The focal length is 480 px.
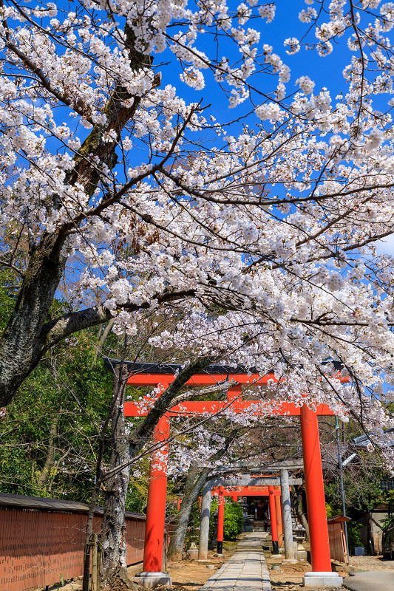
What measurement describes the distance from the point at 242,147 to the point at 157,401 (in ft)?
11.8

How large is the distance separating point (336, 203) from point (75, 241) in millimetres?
2341

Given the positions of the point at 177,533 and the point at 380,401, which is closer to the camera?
the point at 380,401

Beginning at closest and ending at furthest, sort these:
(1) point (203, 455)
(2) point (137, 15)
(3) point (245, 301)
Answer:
(2) point (137, 15) < (3) point (245, 301) < (1) point (203, 455)

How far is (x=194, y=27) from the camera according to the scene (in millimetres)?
3154

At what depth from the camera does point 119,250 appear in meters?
5.33

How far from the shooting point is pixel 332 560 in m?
13.5

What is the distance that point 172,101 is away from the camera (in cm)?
372

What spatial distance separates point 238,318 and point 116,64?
379 centimetres

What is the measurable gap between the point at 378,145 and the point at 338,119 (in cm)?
37

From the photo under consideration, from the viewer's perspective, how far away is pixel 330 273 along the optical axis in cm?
352

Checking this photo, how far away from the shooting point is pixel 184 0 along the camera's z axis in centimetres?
294

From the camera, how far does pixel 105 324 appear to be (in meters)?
18.6

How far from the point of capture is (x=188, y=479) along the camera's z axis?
15.1 m

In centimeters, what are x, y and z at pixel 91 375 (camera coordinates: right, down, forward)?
(-294, 223, 1333)

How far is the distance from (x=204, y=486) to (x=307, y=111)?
14735 millimetres

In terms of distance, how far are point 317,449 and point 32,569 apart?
5549 millimetres

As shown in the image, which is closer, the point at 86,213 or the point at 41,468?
the point at 86,213

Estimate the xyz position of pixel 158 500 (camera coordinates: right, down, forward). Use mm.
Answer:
(-748, 3989, 9312)

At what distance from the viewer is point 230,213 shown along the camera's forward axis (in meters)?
4.06

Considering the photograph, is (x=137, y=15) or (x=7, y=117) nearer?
(x=137, y=15)

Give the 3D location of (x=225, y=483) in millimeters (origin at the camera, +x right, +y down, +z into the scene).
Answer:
(954, 6228, 15852)

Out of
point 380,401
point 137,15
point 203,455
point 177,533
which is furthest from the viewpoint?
point 177,533
